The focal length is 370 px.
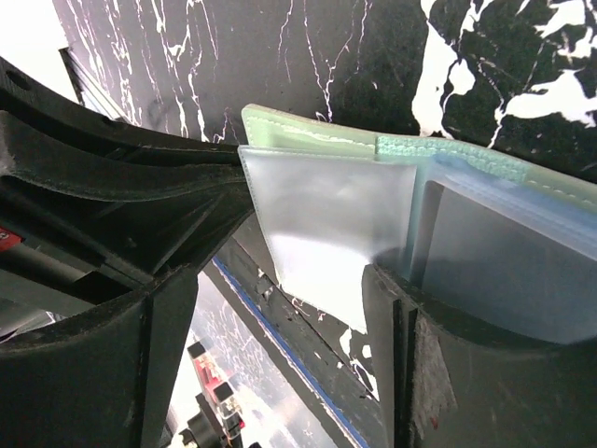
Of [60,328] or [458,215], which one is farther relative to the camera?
[458,215]

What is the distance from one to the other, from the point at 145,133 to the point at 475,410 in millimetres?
149

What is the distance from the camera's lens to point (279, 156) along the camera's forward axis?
13.3 cm

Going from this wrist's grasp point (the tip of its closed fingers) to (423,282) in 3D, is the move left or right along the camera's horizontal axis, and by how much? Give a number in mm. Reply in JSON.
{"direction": "right", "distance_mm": 53}

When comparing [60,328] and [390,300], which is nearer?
[60,328]

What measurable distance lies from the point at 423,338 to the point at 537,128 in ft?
0.191

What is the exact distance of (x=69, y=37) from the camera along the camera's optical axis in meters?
0.496

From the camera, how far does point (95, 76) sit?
465 mm

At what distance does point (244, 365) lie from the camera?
497 mm

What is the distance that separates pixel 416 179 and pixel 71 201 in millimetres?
112

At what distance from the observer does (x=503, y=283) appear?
10.4cm

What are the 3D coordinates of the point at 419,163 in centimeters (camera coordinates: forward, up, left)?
(11.0, 1.9, -3.6)

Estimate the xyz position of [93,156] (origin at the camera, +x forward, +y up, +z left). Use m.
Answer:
(0.122, 0.024, 0.069)

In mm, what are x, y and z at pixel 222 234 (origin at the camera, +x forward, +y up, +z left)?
(182, -4, 38)

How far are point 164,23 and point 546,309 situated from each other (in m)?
0.254

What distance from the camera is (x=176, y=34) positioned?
226 mm

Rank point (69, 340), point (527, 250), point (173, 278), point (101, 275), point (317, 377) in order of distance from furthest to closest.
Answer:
1. point (317, 377)
2. point (101, 275)
3. point (173, 278)
4. point (527, 250)
5. point (69, 340)

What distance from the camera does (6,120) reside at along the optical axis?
0.099 meters

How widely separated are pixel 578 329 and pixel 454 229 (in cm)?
3.9

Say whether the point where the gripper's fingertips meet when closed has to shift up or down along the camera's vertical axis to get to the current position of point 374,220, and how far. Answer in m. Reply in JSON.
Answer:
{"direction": "up", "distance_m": 0.019}

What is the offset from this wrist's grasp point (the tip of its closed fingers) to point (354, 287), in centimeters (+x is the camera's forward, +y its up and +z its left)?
(1.6, -1.0, -3.3)

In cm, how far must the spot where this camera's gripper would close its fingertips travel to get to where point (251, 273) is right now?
16.7

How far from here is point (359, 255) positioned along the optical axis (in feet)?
0.487

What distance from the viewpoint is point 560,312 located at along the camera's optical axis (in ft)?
0.305

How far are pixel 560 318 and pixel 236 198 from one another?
0.131m

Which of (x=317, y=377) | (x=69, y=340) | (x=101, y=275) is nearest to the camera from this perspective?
(x=69, y=340)
